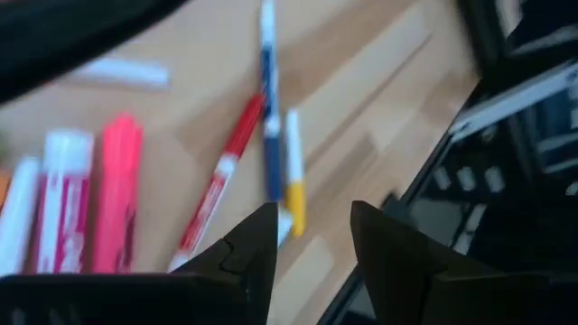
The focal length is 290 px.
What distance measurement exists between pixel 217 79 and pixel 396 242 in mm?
151

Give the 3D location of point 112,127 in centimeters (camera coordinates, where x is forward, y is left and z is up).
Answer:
(14.5, 8.9, 1.9)

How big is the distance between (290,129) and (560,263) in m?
0.50

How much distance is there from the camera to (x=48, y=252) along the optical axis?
0.415 ft

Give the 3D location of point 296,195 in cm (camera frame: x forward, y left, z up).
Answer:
(20.4, -0.4, -2.1)

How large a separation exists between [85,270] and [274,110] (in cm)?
13.8

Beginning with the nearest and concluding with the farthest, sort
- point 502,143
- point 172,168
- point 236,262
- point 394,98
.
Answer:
point 236,262, point 172,168, point 394,98, point 502,143

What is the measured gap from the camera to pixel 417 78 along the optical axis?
0.31 m

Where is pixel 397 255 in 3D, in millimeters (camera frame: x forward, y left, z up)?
(71, -26, -22)

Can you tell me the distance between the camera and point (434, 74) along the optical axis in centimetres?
32.8

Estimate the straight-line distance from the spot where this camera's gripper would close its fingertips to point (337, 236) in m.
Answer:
0.14

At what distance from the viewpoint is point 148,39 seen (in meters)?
0.16

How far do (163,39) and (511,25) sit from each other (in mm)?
520

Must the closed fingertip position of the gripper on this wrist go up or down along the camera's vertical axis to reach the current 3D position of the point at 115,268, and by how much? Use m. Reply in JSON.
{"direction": "down", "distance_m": 0.031}

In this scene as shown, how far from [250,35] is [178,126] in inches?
3.17

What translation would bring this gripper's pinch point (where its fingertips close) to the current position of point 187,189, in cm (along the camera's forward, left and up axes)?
(6.3, 7.1, 0.5)

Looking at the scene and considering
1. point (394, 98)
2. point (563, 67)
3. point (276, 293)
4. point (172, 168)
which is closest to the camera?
point (172, 168)

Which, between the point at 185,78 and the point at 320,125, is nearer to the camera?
the point at 185,78

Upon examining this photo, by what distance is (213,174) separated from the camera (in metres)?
0.18

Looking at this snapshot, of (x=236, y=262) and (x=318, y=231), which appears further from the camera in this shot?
(x=318, y=231)

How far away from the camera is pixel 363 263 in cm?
9.4

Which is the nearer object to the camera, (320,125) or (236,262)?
(236,262)

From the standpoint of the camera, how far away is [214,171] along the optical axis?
182 millimetres

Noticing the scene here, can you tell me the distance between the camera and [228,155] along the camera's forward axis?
0.18 m

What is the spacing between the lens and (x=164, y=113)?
166 millimetres

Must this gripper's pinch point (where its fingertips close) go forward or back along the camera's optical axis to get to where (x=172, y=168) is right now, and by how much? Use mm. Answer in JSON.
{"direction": "forward", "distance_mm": 58}

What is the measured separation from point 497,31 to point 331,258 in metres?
0.37
